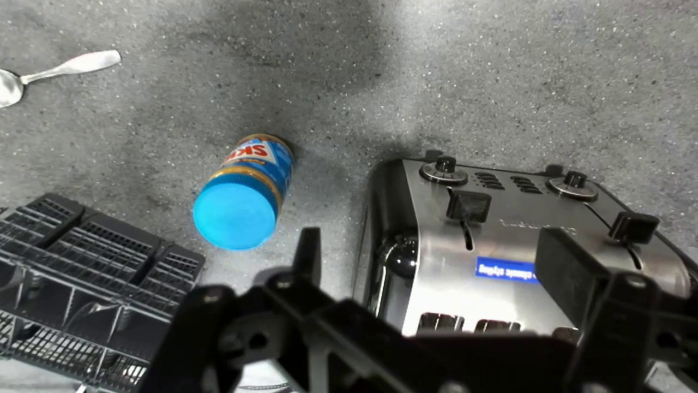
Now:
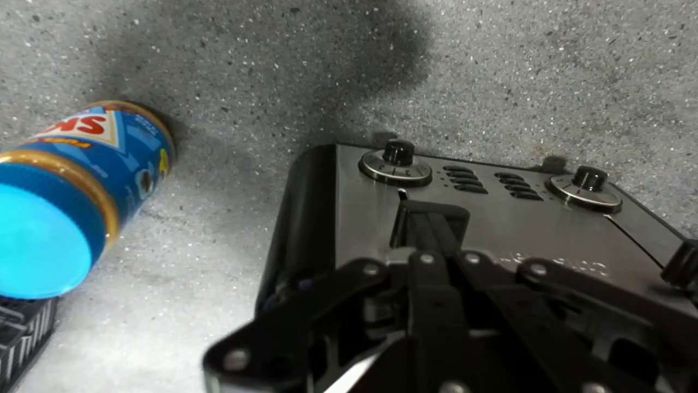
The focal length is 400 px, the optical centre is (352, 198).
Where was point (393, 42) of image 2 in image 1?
[440, 92]
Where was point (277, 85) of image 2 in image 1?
[363, 121]
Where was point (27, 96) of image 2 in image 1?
[206, 132]
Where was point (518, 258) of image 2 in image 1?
[521, 224]
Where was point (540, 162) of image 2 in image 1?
[543, 169]
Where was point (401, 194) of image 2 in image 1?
[449, 189]
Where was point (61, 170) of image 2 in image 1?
[258, 177]
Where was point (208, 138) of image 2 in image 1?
[316, 156]
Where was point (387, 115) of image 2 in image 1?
[435, 139]
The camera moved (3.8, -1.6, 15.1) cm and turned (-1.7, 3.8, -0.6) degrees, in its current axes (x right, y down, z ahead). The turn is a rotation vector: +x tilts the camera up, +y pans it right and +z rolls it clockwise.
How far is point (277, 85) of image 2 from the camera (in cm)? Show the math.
In image 1: (363, 121)
Lens distortion: small
Without the rotation = (363, 121) rotated by (1.7, -3.8, 0.6) degrees = (337, 109)
Disparity in x = 337 − 277 = 60 px
Pixels from centre = 337 − 352 = -15 px
Depth = (focal length × move right − pixels from centre × move ahead) ÷ disparity = (400 × 3.8 − (-15) × 15.1) ÷ 60 = (1520 − (-226.5)) ÷ 60 = 1746.5 ÷ 60 = 29.1 cm
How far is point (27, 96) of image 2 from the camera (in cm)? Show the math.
In image 1: (206, 132)
Lens distortion: small
Without the rotation = (206, 132) rotated by (1.7, -3.8, 0.6) degrees = (175, 116)
Disparity in x = 175 − 27 = 148 px
Pixels from centre = 175 − 352 = -177 px
Depth = (focal length × move right − pixels from centre × move ahead) ÷ disparity = (400 × 3.8 − (-177) × 15.1) ÷ 148 = (1520 − (-2672.7)) ÷ 148 = 4192.7 ÷ 148 = 28.3 cm
